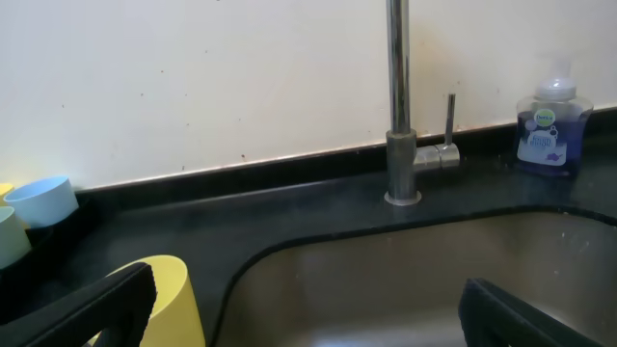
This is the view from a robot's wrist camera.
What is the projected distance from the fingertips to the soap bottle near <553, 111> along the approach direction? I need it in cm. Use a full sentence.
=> Along the gripper's pointing direction, the soap bottle near <553, 111> lies ahead of the fingertips by 32.2 centimeters.
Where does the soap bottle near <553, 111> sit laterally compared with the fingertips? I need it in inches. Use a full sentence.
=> Laterally, the soap bottle near <553, 111> lies away from the gripper tips by 12.0 inches to the right.
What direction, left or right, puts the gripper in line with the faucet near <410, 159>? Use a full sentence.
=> To bring the tool in line with the faucet near <410, 159>, nudge it right.
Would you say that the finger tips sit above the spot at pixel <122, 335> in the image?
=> Yes.
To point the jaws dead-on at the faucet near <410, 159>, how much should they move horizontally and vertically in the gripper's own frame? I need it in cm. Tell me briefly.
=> It's 12.2 centimeters to the right and 9.1 centimeters down.
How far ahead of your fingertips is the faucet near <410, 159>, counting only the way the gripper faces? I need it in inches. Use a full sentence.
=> Along the gripper's pointing direction, the faucet near <410, 159> lies ahead of the fingertips by 11.3 inches.
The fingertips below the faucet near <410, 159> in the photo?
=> Yes.
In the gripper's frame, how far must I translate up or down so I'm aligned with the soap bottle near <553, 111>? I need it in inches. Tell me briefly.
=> Move the gripper 1.5 inches down.
